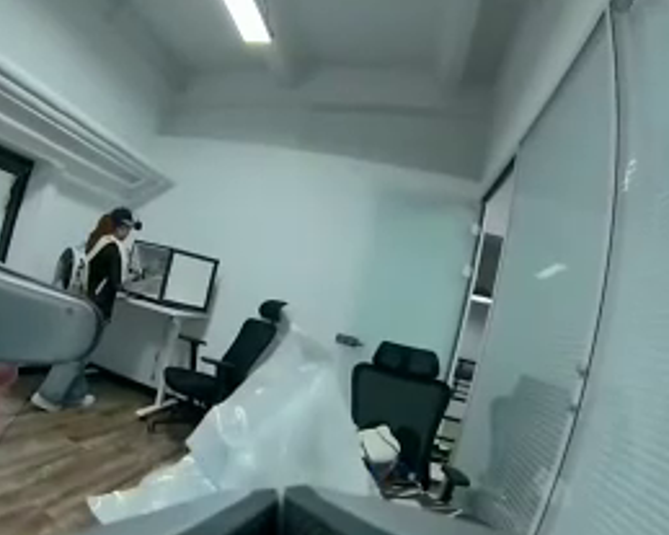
Let me know the depth of point (99, 102). Measure in m.
Answer:
2.90
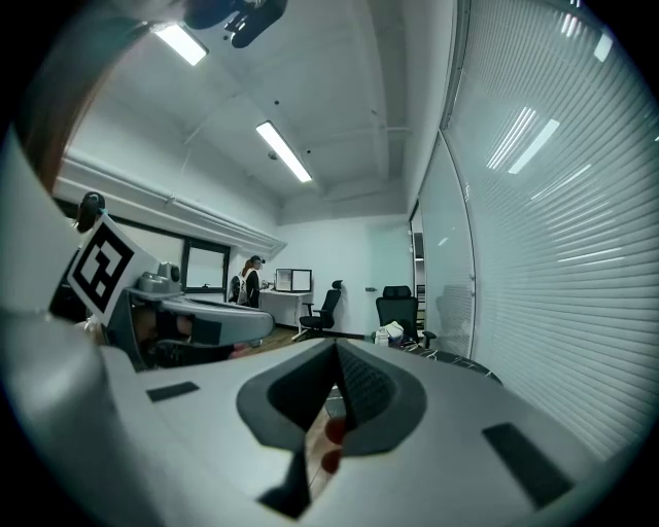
Let me know the depth of point (251, 240). Measure in m.
Answer:
3.20
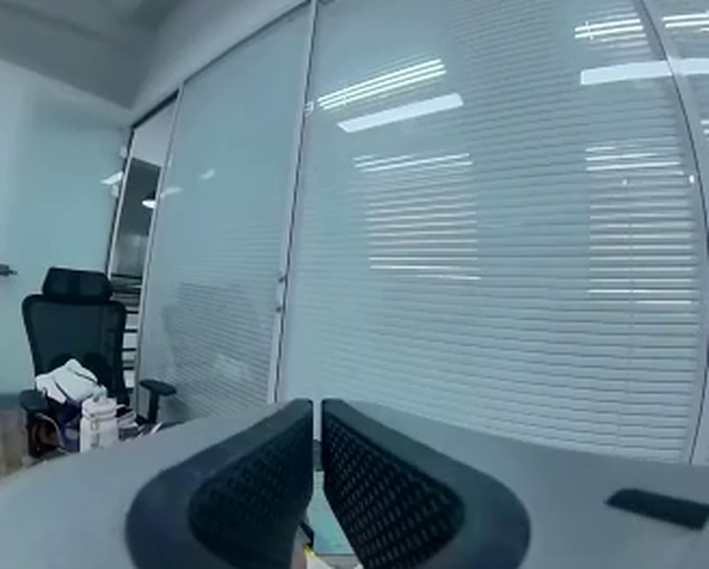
Let me know the depth of point (595, 314). Measure in m.
Answer:
0.62
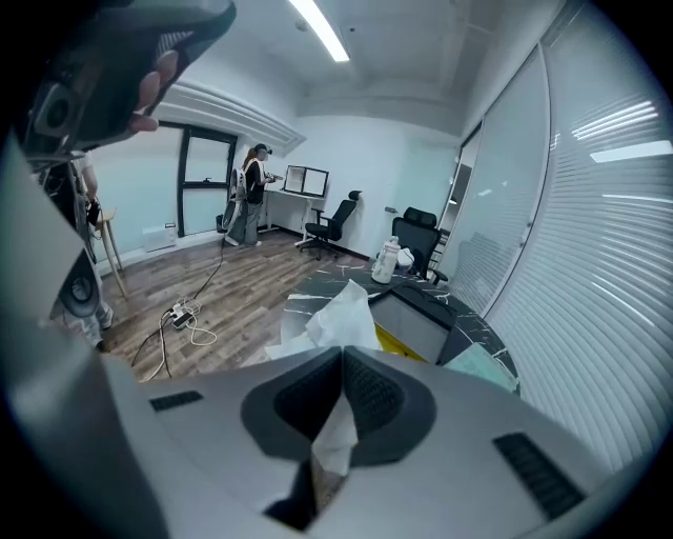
Let me know the depth of point (228, 346). Measure in m.
Answer:
0.90
